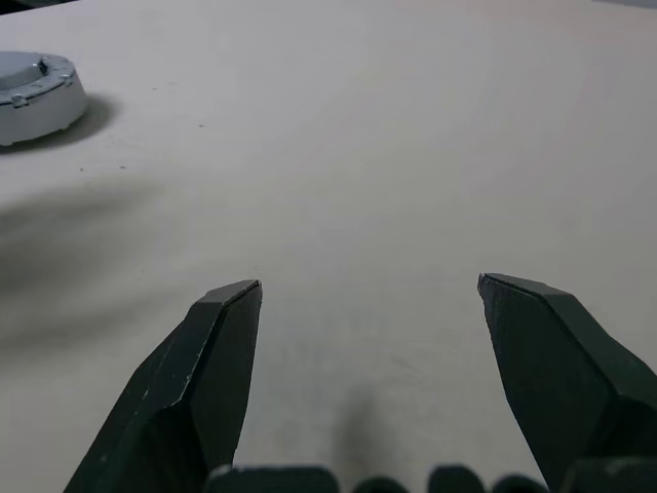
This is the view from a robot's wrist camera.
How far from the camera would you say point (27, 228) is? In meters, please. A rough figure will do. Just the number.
0.20
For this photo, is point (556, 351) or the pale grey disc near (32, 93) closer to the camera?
point (556, 351)
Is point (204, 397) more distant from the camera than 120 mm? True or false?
False.
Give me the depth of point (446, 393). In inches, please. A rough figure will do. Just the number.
6
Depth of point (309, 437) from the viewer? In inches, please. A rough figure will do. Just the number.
5
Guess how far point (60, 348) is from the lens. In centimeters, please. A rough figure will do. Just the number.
15
